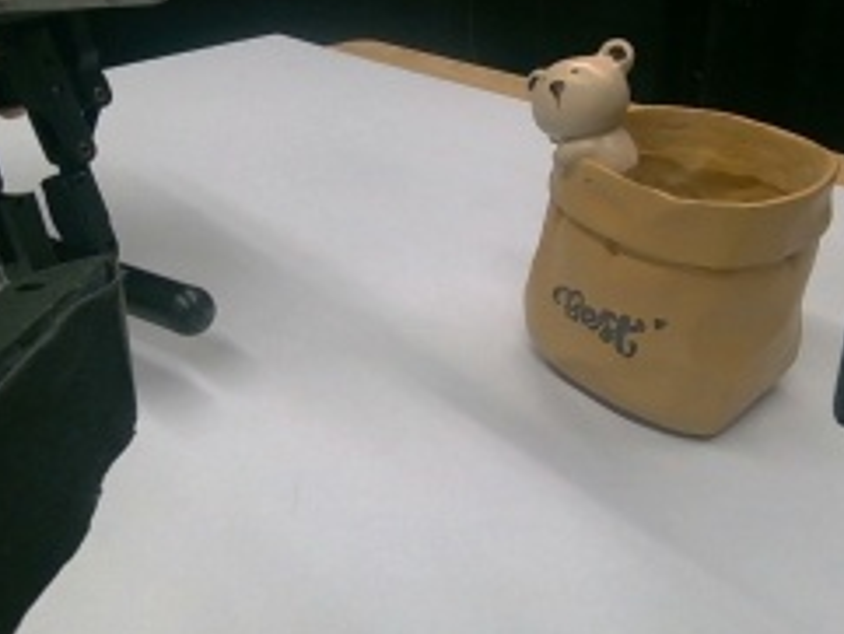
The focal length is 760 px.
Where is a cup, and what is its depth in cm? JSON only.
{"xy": [674, 274], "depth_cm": 20.1}
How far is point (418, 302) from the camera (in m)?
0.30
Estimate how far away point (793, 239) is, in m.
0.20
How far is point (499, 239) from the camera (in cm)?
34.2
